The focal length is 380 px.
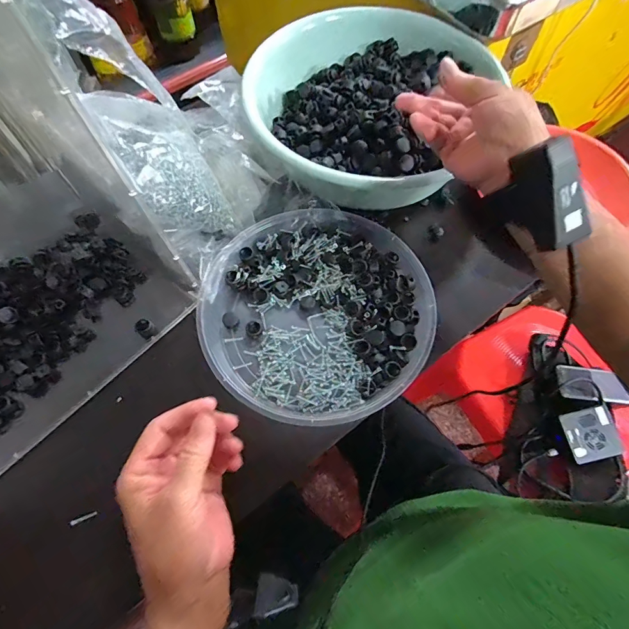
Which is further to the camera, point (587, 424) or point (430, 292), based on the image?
point (587, 424)

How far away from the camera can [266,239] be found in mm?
428

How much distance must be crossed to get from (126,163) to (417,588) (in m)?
0.428

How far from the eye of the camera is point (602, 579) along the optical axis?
220 mm

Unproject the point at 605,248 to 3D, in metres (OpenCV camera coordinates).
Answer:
(0.220, -0.050, 0.286)

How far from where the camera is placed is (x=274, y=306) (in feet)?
1.367

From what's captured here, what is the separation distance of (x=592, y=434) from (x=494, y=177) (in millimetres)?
493

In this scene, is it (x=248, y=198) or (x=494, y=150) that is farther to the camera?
(x=248, y=198)

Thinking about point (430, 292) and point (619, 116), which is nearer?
point (430, 292)

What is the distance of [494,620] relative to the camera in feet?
0.751

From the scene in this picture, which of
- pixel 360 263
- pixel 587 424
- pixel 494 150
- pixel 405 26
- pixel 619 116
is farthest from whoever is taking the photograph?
pixel 619 116

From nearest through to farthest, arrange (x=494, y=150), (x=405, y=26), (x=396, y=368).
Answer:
(x=494, y=150), (x=396, y=368), (x=405, y=26)

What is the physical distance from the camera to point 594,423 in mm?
584

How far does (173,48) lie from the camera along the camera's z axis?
5.276 ft

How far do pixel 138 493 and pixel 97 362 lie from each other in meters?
0.215

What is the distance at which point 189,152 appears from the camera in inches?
15.98

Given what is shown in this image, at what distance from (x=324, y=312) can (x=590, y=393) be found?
19.38 inches

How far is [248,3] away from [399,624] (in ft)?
4.457

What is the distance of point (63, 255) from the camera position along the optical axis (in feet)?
1.353

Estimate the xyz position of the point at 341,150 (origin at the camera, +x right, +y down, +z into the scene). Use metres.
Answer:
(0.029, -0.181, 0.417)

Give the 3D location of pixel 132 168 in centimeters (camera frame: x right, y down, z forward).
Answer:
(-16.8, -13.5, 35.1)

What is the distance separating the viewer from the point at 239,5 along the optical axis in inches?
41.86

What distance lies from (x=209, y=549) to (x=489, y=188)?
0.334 m
